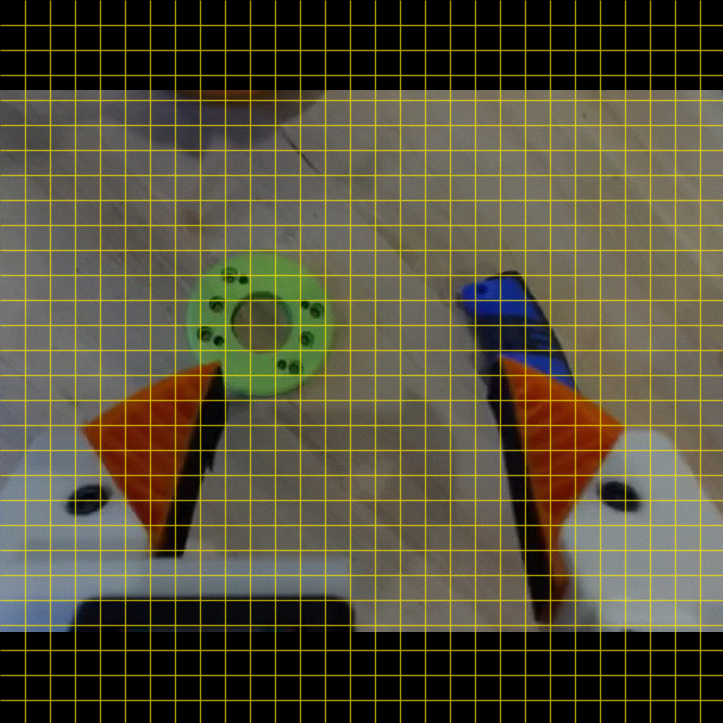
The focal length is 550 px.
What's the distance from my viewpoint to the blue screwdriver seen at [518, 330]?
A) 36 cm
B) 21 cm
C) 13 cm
A) 36 cm
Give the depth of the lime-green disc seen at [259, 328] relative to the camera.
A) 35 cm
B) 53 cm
A) 35 cm
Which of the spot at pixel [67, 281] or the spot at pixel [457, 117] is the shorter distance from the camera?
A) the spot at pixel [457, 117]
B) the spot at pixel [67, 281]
B) the spot at pixel [67, 281]
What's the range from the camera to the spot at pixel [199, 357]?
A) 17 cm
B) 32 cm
B) 32 cm
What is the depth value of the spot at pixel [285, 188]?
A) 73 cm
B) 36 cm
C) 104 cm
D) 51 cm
B) 36 cm
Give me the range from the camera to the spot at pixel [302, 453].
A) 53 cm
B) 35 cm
B) 35 cm
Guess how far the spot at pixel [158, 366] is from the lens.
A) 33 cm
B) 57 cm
A) 33 cm
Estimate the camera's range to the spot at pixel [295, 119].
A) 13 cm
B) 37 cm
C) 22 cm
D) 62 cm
B) 37 cm
